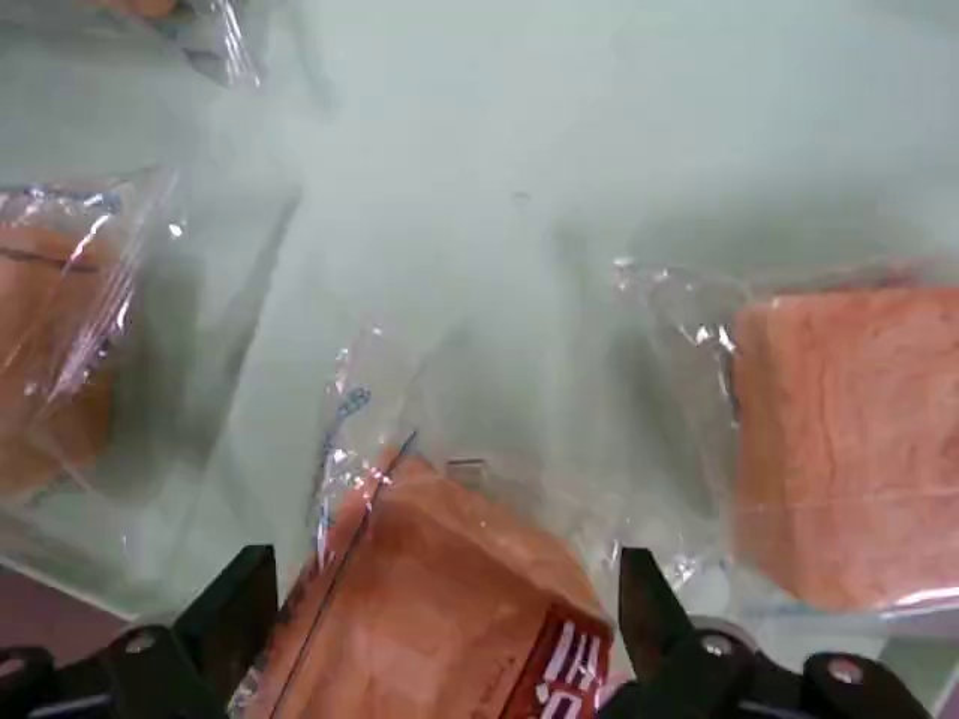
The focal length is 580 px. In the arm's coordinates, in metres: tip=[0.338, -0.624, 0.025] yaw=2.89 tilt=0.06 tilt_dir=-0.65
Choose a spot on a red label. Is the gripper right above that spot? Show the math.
Red label: pixel (567, 665)
Where the gripper would land: (451, 556)
Offset right in the image ≈ 0.029 m
Offset up in the image ≈ -0.008 m
Image right, in the arm's axes = (cos(yaw), sin(yaw)) = (cos(2.89), sin(2.89)) = (-0.969, 0.249)
Image up, in the arm's axes = (-sin(yaw), cos(yaw)) = (-0.249, -0.969)
Move = offset right · image right + offset up · image up = 0.029 · (-0.969, 0.249) + (-0.008) · (-0.249, -0.969) = (-0.026, 0.015) m
New position = tip + move = (0.338, -0.624) + (-0.026, 0.015) = (0.312, -0.609) m
Length of the move = √((-0.026)² + 0.015²) = 0.030 m
Lined up (within 0.02 m)? 0.030 ≥ 0.02, so no
